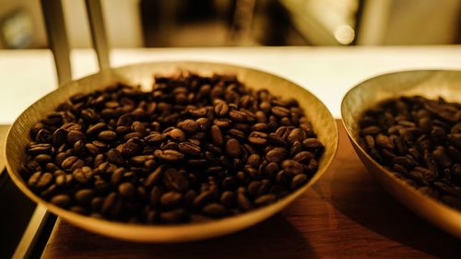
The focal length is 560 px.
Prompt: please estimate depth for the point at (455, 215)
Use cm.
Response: 22.8 centimetres

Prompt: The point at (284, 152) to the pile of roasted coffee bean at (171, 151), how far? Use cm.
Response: 5.3 centimetres

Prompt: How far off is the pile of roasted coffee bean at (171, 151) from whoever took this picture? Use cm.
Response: 25.2 centimetres

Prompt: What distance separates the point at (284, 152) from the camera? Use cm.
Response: 26.3 centimetres

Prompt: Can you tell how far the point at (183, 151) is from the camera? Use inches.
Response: 10.0 inches

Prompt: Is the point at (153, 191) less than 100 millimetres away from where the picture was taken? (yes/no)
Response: no

